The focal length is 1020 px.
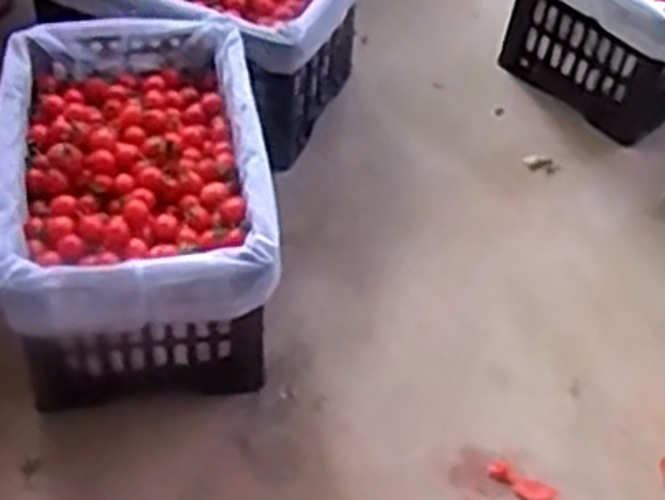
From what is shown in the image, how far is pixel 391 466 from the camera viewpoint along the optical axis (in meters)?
0.996

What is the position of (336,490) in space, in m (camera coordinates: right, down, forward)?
(0.004, 0.230, 0.978)

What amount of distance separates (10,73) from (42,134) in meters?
0.066

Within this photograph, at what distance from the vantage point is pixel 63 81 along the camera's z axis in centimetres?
106.3

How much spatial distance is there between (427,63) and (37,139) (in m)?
0.569

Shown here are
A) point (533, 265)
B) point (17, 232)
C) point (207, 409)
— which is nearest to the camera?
point (17, 232)

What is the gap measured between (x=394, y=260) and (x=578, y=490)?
13.06 inches

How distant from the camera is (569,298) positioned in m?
1.129

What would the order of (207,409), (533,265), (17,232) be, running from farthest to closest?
(533,265)
(207,409)
(17,232)

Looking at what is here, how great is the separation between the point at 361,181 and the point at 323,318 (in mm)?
215

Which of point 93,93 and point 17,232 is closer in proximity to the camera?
point 17,232

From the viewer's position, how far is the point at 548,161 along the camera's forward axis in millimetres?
1251

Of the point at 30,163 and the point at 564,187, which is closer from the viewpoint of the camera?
the point at 30,163

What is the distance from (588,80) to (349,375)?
516mm

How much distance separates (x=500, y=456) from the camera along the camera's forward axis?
100.3 centimetres

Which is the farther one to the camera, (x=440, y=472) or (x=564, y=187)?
(x=564, y=187)

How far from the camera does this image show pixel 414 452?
1.006m

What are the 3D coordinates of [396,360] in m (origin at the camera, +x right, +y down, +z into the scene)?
(0.067, 0.115, 1.068)

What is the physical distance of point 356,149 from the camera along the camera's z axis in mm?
1249

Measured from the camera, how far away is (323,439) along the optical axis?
1007 millimetres

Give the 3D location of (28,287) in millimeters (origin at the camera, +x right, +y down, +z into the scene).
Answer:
(-255, 31, 859)

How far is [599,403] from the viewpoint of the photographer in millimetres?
1043

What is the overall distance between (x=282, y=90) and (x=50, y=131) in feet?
0.847
